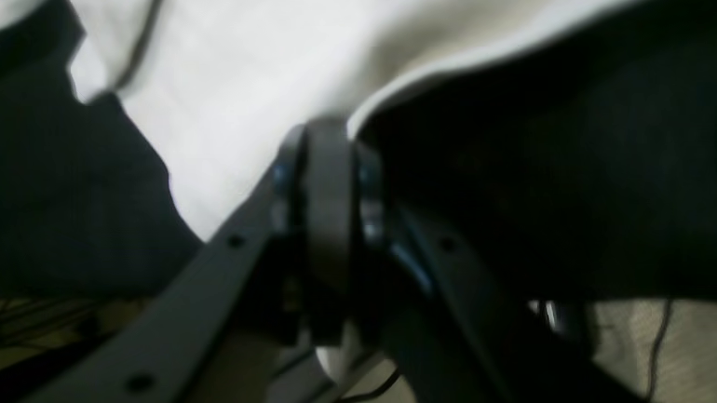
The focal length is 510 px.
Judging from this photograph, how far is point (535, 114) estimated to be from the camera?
3.98 inches

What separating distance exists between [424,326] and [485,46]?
2.05 inches

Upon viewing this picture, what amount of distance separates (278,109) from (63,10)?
11.6 cm

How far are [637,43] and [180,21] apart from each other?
0.114m

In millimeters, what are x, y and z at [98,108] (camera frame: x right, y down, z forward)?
(-95, -34, 183)

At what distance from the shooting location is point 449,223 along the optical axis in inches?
3.44

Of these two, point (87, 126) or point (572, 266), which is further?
point (87, 126)

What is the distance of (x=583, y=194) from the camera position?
0.099 m

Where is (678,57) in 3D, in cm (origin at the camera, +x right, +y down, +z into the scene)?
(5.3, -2.4, 8.7)

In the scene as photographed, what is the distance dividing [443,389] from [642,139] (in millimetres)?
56

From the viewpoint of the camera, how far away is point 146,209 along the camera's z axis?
0.180 m

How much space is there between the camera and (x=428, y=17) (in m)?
0.098

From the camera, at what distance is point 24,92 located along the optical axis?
0.689 ft

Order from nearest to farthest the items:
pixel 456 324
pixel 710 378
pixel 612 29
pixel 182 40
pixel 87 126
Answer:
1. pixel 456 324
2. pixel 612 29
3. pixel 182 40
4. pixel 87 126
5. pixel 710 378

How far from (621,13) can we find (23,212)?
251 millimetres

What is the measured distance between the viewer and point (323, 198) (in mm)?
90

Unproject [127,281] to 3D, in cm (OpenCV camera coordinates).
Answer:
(-9.0, 3.1, 19.6)

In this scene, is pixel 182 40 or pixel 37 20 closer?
pixel 182 40

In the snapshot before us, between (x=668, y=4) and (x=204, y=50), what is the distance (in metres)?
0.109

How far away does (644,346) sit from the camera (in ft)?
2.414

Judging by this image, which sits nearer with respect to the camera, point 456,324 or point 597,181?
point 456,324

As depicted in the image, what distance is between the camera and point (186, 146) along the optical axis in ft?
0.483

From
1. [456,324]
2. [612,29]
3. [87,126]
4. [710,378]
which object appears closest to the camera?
[456,324]
